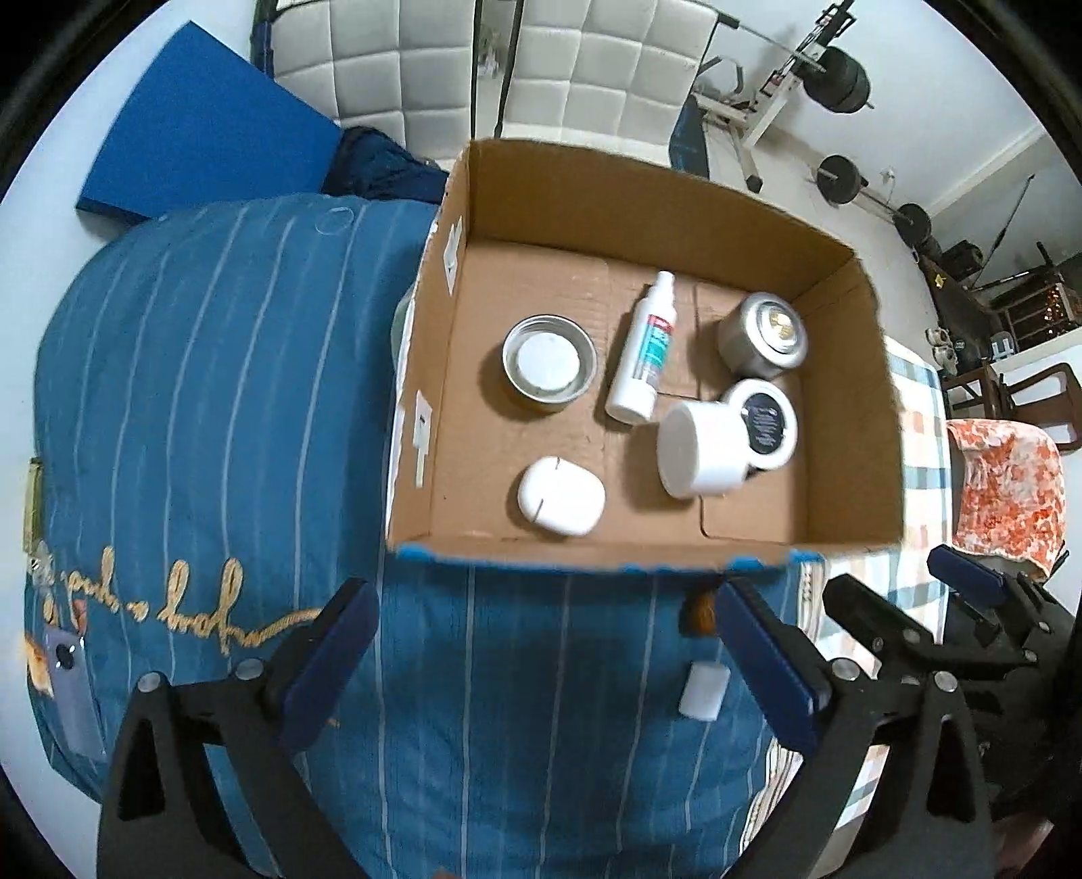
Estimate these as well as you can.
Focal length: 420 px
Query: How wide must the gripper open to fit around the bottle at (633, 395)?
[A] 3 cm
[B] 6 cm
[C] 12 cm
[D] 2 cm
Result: A
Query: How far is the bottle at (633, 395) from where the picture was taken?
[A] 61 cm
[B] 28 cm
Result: B
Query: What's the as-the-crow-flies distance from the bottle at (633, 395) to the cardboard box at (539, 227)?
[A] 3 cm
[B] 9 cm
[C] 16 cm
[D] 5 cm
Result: C
